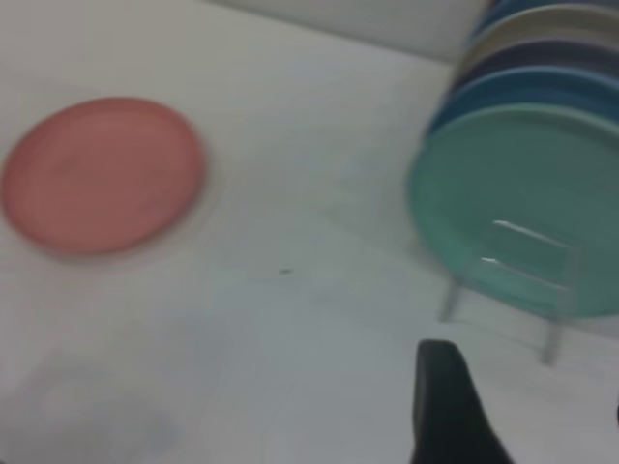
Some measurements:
Operator: Depth of the point at (241, 234) from the viewer (centimeters)? A rough figure will do. Don't use digits.
Robot: Fifty-six centimetres
Operator: does the point at (70, 28) exceed 54 centimetres in distance from the camera
Reply YES or NO.
Robot: YES
Operator: Is the point at (99, 122) nearer the camera than the point at (36, 232), or is it the reverse?
Robot: The point at (36, 232)
Operator: the camera and the point at (527, 425) more than 22 centimetres apart? Reply YES or NO.
Robot: YES
Operator: From the camera, how far is the point at (448, 263) (centimeters)? A rough figure will do. Don't use digits.
Robot: Fifty centimetres
Operator: What's the camera's distance to the point at (187, 437) (centimeters)? A rough figure will do. Don't use digits.
Robot: Forty-five centimetres
